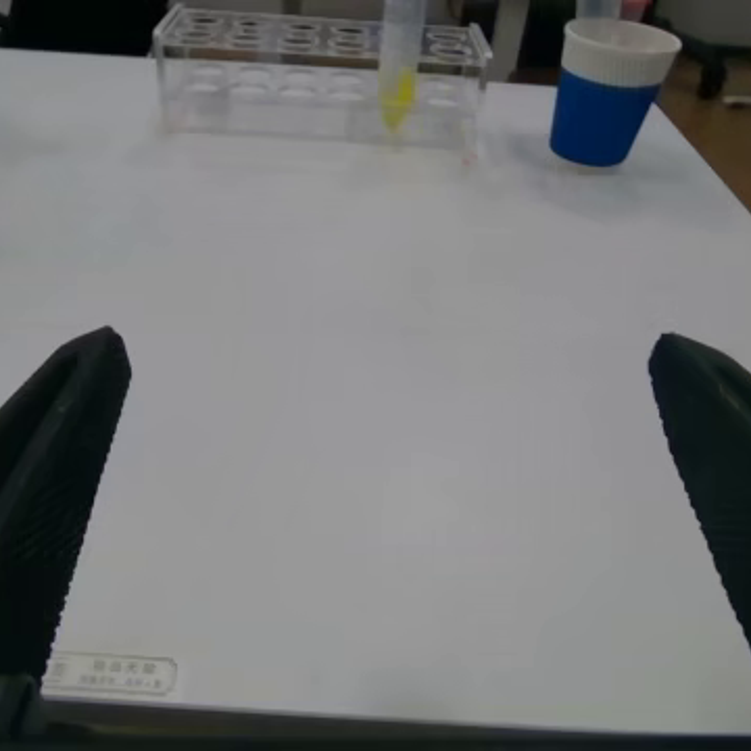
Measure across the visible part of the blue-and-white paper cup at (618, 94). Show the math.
Actual size: about 6.5 cm
Edge pixels: (559, 86), (655, 100)
Apparent size = sqrt((655 - 559)^2 + (100 - 86)^2) = 97 px
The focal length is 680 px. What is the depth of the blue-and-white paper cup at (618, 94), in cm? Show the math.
Distance = focal length * actual size / apparent size = 680 * 6.5 / 97 = 45.6 cm
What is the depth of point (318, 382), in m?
0.324
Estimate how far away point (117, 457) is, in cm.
28.3
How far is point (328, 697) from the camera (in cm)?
21.7
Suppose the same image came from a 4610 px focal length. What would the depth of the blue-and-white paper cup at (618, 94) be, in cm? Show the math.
Distance = focal length * actual size / apparent size = 4610 * 6.5 / 97 = 308.9 cm
